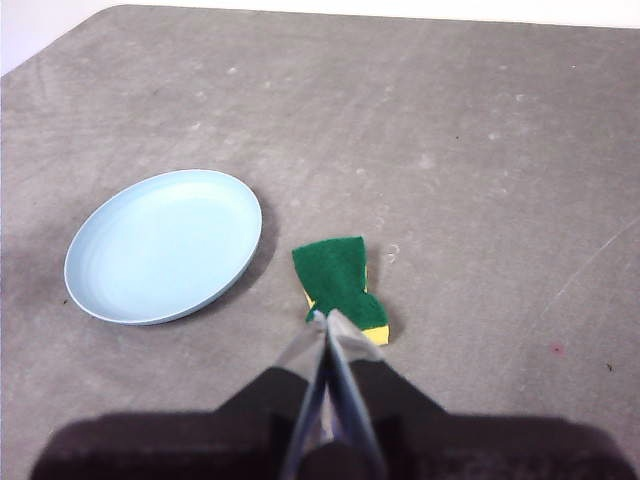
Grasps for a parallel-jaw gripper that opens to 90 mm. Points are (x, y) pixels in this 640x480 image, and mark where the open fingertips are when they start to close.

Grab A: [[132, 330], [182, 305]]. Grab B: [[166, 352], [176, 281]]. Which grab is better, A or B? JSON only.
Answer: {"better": "B", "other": "too_narrow"}

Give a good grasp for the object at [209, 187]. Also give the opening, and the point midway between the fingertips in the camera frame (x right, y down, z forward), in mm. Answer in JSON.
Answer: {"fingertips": [[209, 262], [255, 288]], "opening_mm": 62, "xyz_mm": [-94, 35, 439]}

